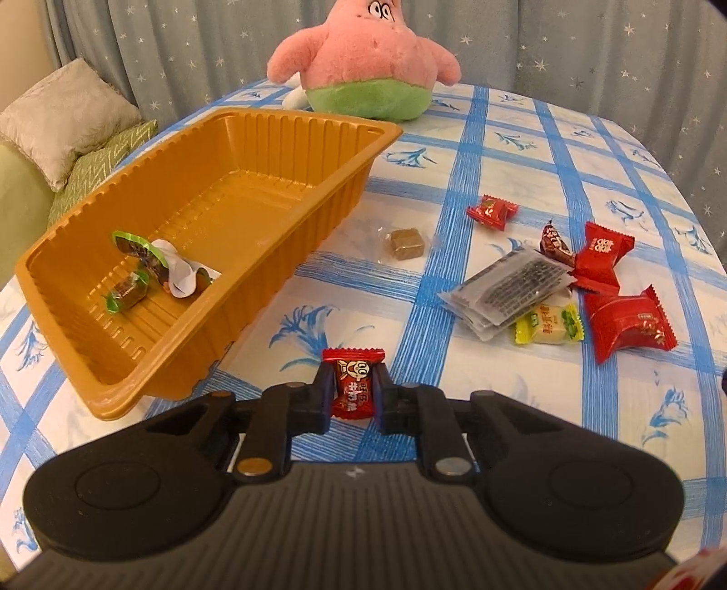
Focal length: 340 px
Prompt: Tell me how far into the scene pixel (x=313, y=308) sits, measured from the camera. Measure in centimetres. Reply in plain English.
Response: About 21.0 centimetres.

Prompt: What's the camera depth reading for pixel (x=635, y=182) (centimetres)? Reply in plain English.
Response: Pixel (x=635, y=182) sits about 30.6 centimetres away.

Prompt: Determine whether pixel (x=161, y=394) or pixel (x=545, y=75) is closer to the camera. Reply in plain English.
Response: Pixel (x=161, y=394) sits closer.

